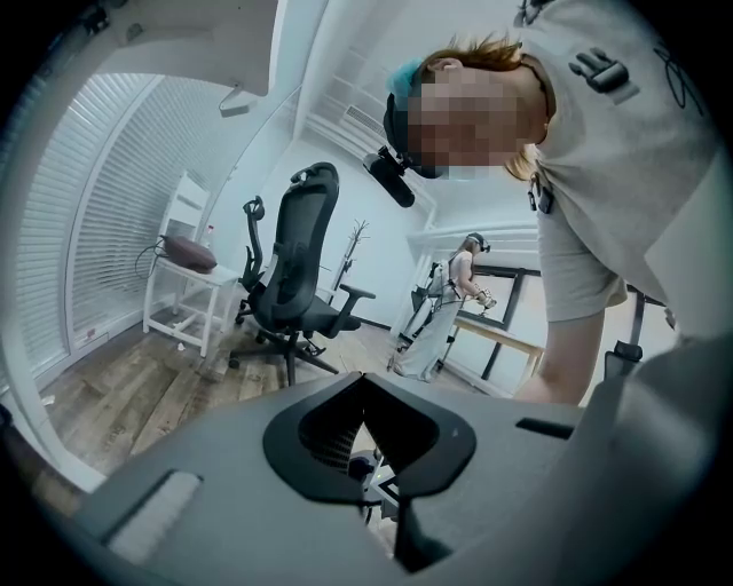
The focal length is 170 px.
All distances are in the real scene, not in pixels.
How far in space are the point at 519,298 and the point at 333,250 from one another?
3.014 metres

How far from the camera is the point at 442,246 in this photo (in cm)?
320.8

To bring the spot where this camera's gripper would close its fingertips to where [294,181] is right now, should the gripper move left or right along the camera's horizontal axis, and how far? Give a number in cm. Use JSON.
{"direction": "left", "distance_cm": 33.3}

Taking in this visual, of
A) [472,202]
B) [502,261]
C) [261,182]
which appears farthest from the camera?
[472,202]

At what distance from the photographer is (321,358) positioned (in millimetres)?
1351

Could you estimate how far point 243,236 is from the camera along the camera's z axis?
7.192 feet

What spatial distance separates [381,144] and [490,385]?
4.001 metres

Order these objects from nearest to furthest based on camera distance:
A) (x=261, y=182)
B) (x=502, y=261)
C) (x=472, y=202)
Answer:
1. (x=261, y=182)
2. (x=502, y=261)
3. (x=472, y=202)

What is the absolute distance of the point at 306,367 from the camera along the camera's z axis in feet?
3.635

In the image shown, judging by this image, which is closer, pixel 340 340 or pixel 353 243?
pixel 340 340

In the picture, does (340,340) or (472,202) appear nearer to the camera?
(340,340)

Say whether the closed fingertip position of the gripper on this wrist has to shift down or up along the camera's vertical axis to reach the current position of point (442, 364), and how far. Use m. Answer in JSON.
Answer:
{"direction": "down", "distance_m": 1.149}

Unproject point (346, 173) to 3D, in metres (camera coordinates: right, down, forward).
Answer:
(-0.299, -2.063, 2.738)

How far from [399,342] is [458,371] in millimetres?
1095

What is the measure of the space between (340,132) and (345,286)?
280.3 cm

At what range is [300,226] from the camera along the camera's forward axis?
78.2 centimetres

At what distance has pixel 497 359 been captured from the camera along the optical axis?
2027mm

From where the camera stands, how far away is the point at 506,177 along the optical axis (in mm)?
2117

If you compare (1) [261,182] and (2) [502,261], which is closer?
(1) [261,182]

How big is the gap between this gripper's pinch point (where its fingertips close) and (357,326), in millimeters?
969

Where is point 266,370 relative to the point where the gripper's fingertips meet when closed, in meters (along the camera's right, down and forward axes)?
(-0.575, 0.426, 0.767)

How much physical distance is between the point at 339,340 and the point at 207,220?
177.4 cm

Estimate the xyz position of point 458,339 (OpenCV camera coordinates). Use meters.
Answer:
(1.658, 0.885, 2.708)

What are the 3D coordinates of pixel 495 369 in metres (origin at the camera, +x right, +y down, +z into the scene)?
(1.914, 1.171, 2.006)

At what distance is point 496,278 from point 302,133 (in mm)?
4073

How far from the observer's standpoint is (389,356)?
207.9 cm

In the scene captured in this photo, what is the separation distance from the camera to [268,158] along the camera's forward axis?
1.707 m
